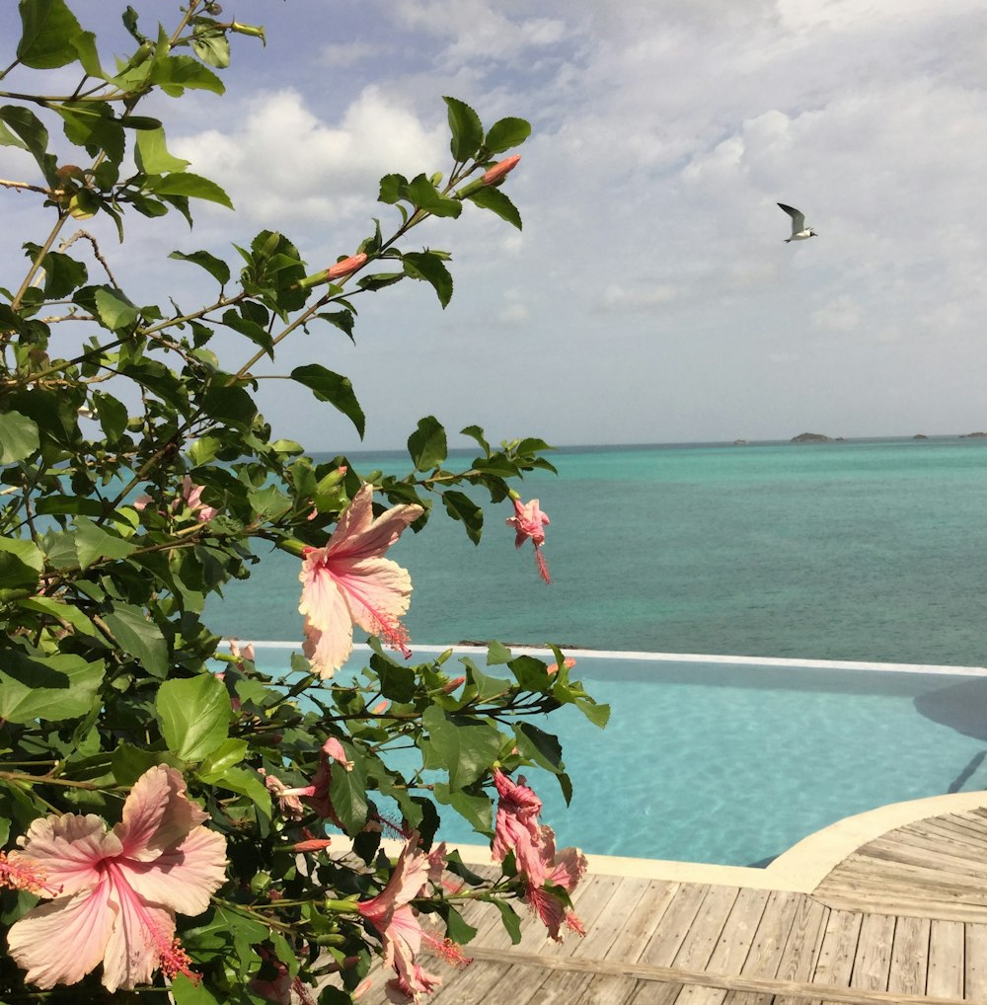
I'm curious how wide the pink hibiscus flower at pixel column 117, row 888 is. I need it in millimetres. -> 127 mm
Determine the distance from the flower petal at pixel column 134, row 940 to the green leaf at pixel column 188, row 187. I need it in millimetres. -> 446 mm
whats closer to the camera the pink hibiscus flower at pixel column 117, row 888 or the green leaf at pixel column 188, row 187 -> the pink hibiscus flower
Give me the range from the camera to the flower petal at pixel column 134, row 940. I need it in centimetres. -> 78.5 cm
